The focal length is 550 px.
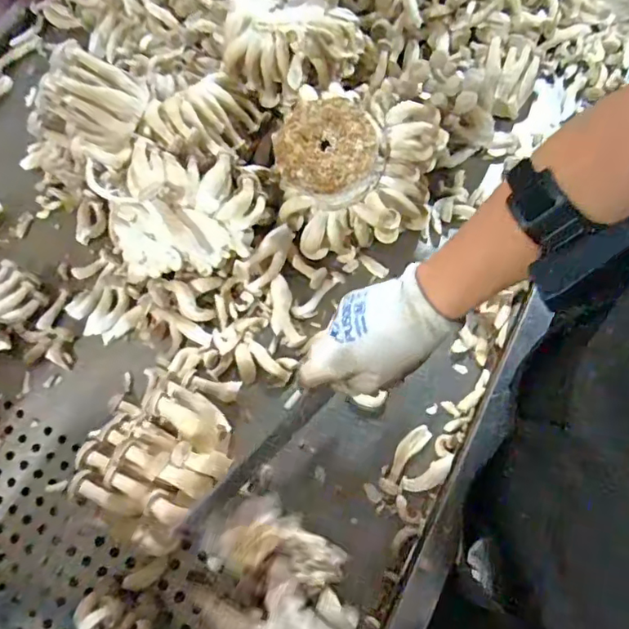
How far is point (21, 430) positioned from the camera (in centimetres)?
63.0

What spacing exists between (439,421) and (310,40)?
45.1cm

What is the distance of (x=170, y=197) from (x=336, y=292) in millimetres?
208

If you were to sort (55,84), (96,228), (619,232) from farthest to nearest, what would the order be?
(96,228), (55,84), (619,232)

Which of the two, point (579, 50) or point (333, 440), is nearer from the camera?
point (333, 440)

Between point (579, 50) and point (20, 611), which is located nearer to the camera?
point (20, 611)

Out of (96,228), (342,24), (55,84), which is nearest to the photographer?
(55,84)

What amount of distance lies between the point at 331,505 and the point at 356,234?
29.2cm

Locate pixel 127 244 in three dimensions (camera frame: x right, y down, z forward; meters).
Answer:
(-0.202, -0.077, 0.606)

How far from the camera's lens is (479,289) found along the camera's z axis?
39.9 cm

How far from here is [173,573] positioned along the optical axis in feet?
1.82

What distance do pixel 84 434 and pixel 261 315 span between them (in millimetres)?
233

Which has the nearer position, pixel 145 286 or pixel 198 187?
pixel 198 187

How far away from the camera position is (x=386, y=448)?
0.58m

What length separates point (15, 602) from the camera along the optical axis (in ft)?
1.84

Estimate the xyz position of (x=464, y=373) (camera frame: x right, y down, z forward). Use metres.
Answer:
(0.165, 0.064, 0.595)

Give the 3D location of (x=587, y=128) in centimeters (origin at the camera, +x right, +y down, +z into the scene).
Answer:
(18.1, -12.3, 34.7)

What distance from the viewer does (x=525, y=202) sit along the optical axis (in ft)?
1.21

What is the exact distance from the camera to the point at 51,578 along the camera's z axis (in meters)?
0.57

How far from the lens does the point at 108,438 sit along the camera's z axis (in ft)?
1.69

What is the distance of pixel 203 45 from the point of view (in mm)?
811

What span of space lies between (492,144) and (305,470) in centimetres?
46.0

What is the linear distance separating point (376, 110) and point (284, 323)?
25.4 centimetres
